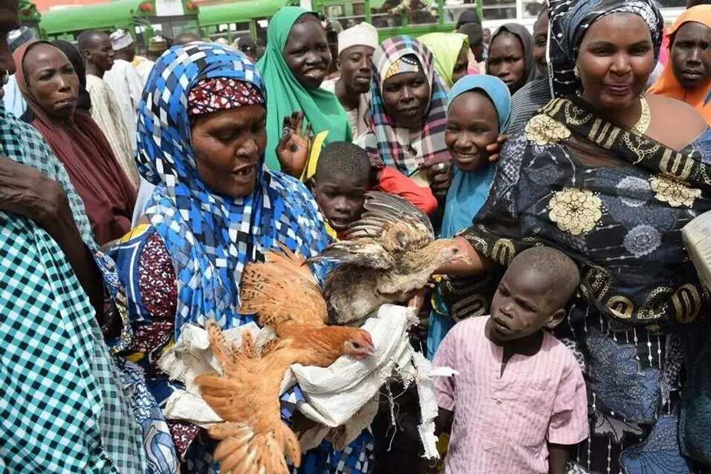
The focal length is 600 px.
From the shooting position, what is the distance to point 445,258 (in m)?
1.92

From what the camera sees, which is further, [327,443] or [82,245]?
[327,443]

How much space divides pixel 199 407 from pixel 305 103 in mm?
2415

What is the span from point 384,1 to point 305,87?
9.69 m

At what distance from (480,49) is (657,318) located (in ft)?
23.8

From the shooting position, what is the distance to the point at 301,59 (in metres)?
3.65

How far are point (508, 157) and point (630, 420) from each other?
106cm

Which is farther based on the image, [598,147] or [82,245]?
[598,147]

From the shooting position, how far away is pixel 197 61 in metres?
1.71

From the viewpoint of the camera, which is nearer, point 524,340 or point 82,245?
point 82,245

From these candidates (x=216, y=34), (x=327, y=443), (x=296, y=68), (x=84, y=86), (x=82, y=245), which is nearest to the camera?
(x=82, y=245)

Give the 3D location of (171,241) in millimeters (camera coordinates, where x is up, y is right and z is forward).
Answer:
(-12, -505, 1643)

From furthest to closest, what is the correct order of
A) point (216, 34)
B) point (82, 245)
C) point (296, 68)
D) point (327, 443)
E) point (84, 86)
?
point (216, 34), point (84, 86), point (296, 68), point (327, 443), point (82, 245)

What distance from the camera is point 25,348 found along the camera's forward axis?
4.33ft

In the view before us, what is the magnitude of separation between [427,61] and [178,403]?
2.68m

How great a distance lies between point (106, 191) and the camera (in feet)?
13.0

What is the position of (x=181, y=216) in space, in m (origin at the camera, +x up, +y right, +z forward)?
(0.06, -0.50, 1.71)

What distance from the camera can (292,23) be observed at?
3693 mm

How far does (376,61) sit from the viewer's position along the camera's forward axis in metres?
3.68

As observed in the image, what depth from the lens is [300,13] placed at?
12.3 feet

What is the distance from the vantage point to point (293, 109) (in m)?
3.59

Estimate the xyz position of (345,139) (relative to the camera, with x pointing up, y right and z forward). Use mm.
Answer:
(621, -62, 3797)

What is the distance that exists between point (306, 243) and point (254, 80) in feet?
1.87
